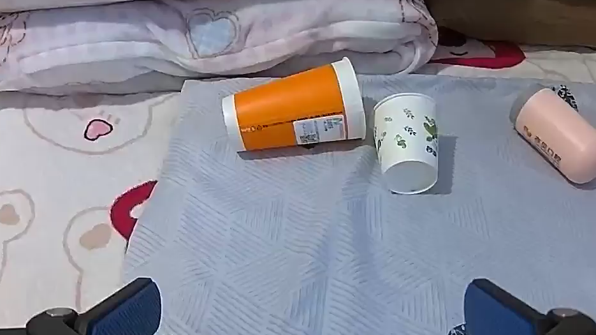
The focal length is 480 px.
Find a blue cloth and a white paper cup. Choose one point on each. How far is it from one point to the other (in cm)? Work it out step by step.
Blue cloth: at (310, 289), depth ≈ 37.5 cm
White paper cup: at (405, 136), depth ≈ 42.3 cm
Difference across the image ≈ 15.3 cm
Depth difference = 42.3 − 37.5 = 4.8 cm
Straight-line distance = √(difference across the image² + depth difference²) = √(15.3² + 4.8²) = 16.0 cm
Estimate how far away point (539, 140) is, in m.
0.454
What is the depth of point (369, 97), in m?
0.546
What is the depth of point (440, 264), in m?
0.390
